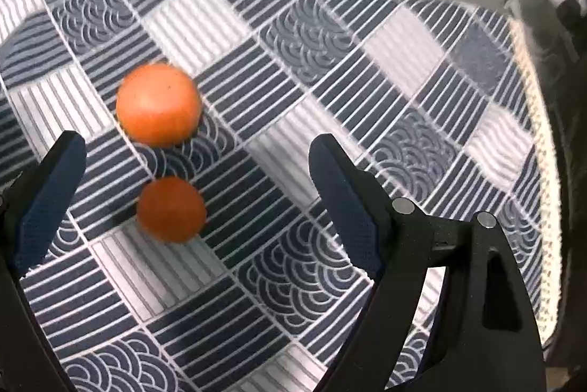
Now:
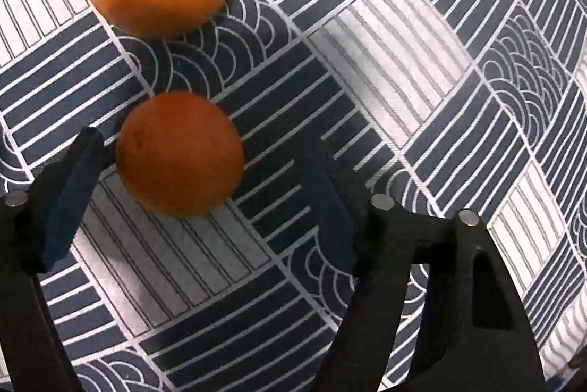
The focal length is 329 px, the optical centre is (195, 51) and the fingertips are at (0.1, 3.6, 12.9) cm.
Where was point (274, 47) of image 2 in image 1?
[225, 151]
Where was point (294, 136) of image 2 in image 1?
[237, 202]
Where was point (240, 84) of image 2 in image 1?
[205, 172]
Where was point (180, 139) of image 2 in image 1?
[170, 201]
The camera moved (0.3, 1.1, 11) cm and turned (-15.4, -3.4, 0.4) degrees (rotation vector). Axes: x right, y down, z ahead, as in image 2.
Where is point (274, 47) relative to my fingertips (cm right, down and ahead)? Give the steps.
Match in image 1: (225, 151)
Lens distortion: small
With the camera's turn undone = (225, 151) rotated by (15.4, 3.4, -0.4) degrees = (244, 60)
Shift in x = 244 - 274 = -30 px
Pixels from centre = 244 - 195 = 49 px
Depth = (focal length * move right - pixels from centre * move ahead) / shift = (329 * 0.3 - 49 * 11) / (-30) = (98.7 - 539) / (-30) = -440.3 / (-30) = 14.7 cm
Right of the camera = (x - centre x) * depth / focal length = (274 - 195) * 14.7 / 329 = 3.5 cm
Down from the camera = (y - centre y) * depth / focal length = (47 - 51) * 14.7 / 329 = -0.2 cm
Offset = (right, down, depth) - fingertips = (3.5, -0.2, 14.7) - (0.1, 3.6, 12.9) = (3.4, -3.8, 1.8) cm
Between the fingers? no
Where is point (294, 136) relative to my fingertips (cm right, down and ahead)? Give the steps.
Match in image 1: (237, 202)
Lens distortion: large, but it mostly cancels out here
With the camera's turn undone = (237, 202) rotated by (15.4, 3.4, -0.4) degrees = (254, 105)
Shift in x = 254 - 294 = -40 px
Pixels from centre = 254 - 195 = 59 px
Depth = (focal length * move right - pixels from centre * move ahead) / shift = (329 * 0.3 - 59 * 11) / (-40) = (98.7 - 649) / (-40) = -550.3 / (-40) = 13.8 cm
Right of the camera ≈ 4.4 cm
Down from the camera ≈ 3.8 cm
Offset = (right, down, depth) - fingertips = (4.4, 3.8, 13.8) - (0.1, 3.6, 12.9) = (4.3, 0.2, 0.9) cm
Between the fingers? maybe
